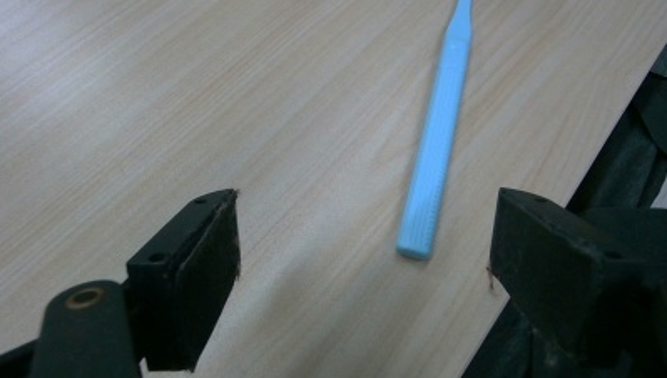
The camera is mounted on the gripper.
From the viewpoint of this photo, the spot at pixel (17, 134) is 15.7 centimeters away.
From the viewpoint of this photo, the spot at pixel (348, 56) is 17.1 centimeters away.
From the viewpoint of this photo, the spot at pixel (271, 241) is 13.5 centimeters away.
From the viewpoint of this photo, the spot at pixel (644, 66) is 16.3 centimeters away.
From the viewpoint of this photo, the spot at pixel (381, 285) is 12.7 centimeters away.
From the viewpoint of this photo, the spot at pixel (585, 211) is 21.9 centimeters away.
